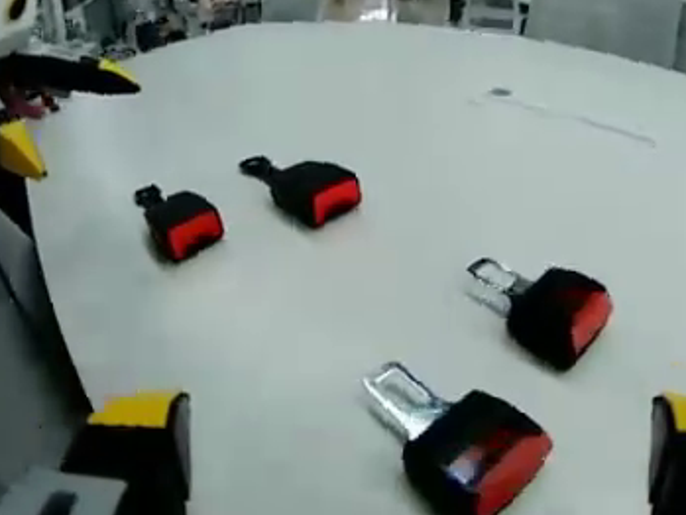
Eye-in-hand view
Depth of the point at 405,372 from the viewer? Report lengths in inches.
Roughly 8.9 in
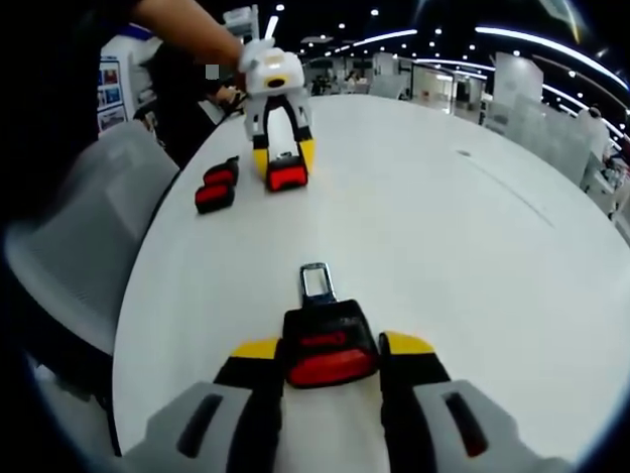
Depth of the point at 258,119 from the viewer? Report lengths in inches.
Roughly 10.2 in
